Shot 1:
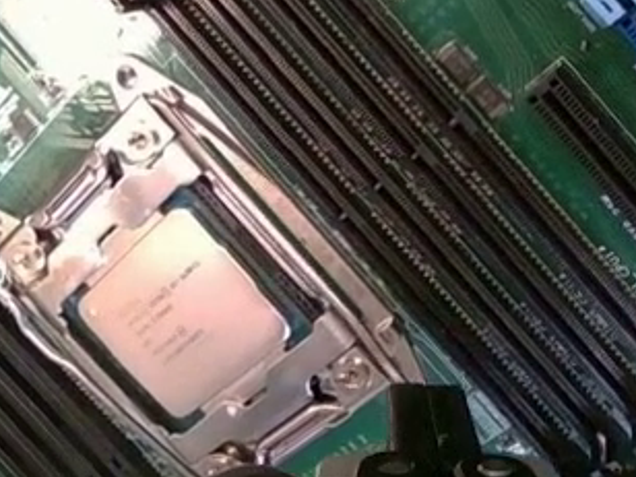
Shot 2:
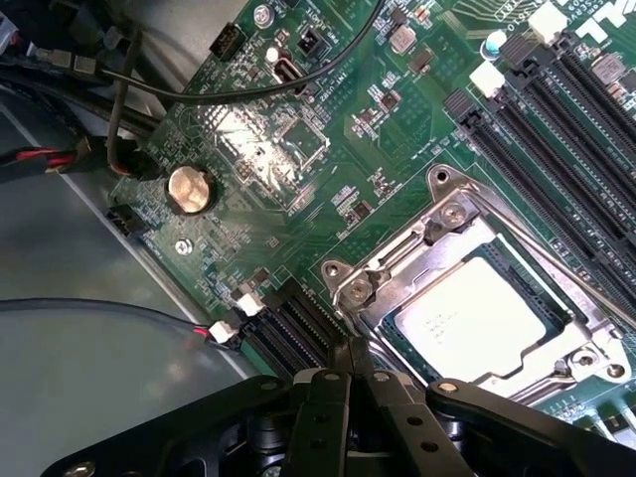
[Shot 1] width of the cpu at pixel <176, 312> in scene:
3.9 centimetres.
